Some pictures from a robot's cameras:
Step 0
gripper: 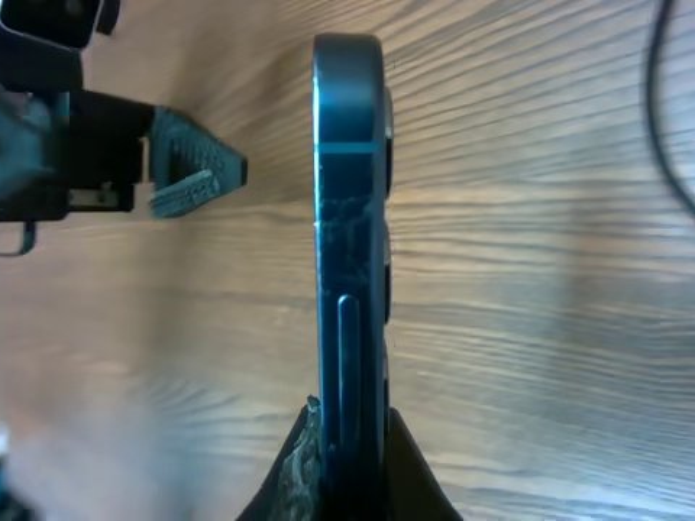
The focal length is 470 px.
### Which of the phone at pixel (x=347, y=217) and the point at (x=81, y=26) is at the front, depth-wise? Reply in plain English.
Measured from the camera, the closer of the phone at pixel (x=347, y=217) and the point at (x=81, y=26) is the phone at pixel (x=347, y=217).

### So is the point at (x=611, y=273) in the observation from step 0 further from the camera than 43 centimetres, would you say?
No

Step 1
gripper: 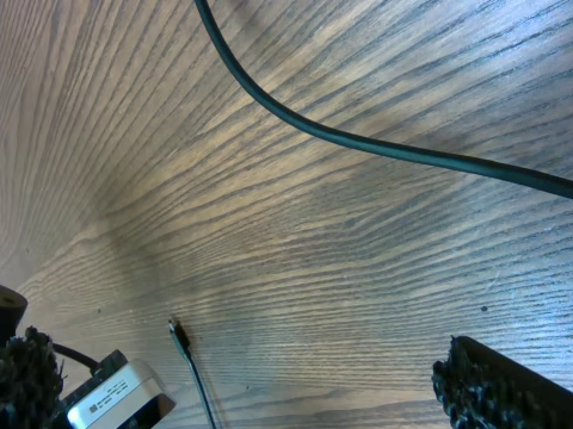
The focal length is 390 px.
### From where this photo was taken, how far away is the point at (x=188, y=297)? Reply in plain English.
From the viewpoint of this photo, the point at (x=188, y=297) is 27.7 centimetres away.

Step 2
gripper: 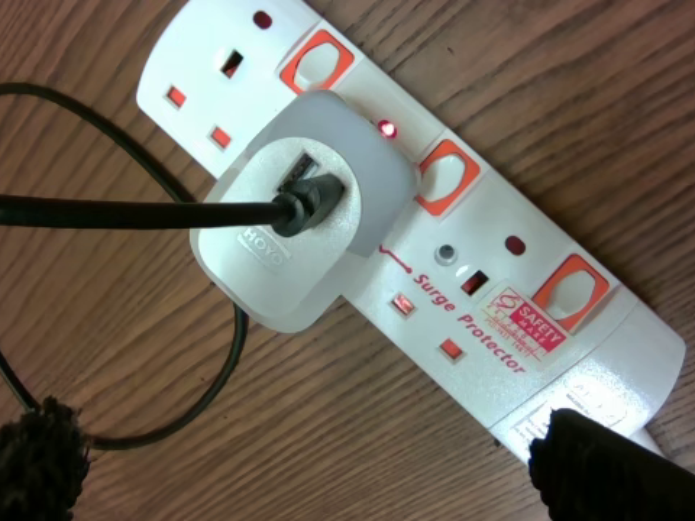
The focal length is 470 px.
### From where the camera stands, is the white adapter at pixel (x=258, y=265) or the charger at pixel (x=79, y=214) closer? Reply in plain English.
Of the charger at pixel (x=79, y=214) and the white adapter at pixel (x=258, y=265), the one nearer the lens is the charger.

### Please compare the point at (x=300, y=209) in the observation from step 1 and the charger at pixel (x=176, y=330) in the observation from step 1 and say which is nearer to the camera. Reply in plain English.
Of the two, the point at (x=300, y=209) in the observation from step 1 and the charger at pixel (x=176, y=330) in the observation from step 1, the one nearest the camera is the point at (x=300, y=209) in the observation from step 1.

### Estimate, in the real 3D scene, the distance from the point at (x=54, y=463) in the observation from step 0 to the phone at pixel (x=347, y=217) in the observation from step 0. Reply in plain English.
Measured point to point, the point at (x=54, y=463) in the observation from step 0 and the phone at pixel (x=347, y=217) in the observation from step 0 are 83.0 centimetres apart.

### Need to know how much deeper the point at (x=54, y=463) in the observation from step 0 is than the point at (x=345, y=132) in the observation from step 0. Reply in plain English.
How much farther the point at (x=54, y=463) in the observation from step 0 is than the point at (x=345, y=132) in the observation from step 0 from the camera: 64.5 centimetres.

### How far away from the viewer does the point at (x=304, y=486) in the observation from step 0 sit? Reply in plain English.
Measured from the camera, the point at (x=304, y=486) in the observation from step 0 is 6.2 centimetres away.

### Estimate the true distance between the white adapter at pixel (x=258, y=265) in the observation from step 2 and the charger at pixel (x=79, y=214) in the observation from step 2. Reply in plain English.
The vector from the white adapter at pixel (x=258, y=265) in the observation from step 2 to the charger at pixel (x=79, y=214) in the observation from step 2 has a length of 6.6 centimetres.

